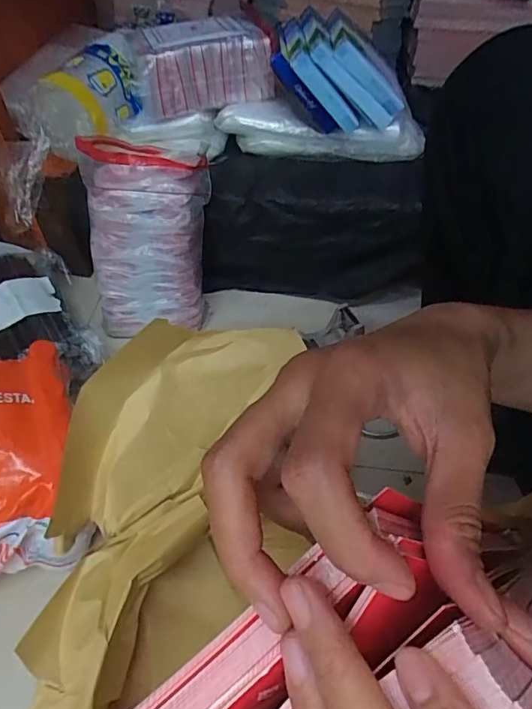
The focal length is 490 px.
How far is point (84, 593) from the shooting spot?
375 millimetres

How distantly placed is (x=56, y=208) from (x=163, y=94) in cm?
20.7

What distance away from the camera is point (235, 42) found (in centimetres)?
62.3

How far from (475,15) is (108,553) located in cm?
98.5

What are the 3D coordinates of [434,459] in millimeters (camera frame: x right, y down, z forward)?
(52, 33, 150)

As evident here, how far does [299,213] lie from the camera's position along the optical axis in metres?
0.638

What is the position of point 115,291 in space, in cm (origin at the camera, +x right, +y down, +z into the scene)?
(-19.8, -8.3, 64.3)

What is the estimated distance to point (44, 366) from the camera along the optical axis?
0.489 metres

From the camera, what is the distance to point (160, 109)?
63.8cm

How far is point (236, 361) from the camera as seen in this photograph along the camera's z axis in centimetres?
46.6

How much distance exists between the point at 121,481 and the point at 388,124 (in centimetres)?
57.0

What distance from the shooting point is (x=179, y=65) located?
612 millimetres

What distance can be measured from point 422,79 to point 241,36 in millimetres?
440

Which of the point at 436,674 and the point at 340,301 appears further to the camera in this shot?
the point at 340,301

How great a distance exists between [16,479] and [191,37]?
0.555 metres

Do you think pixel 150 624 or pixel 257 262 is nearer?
pixel 150 624

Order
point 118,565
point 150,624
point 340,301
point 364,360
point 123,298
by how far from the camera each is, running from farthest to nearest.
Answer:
point 340,301 → point 123,298 → point 150,624 → point 118,565 → point 364,360

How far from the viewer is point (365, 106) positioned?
2.089 ft

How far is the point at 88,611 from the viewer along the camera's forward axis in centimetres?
36.5

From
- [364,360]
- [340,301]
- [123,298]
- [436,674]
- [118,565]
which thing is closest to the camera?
[436,674]

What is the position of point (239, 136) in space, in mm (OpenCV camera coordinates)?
(-36, -300, 674)

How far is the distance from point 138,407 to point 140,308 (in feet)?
0.821

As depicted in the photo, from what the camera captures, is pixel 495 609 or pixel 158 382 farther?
pixel 158 382
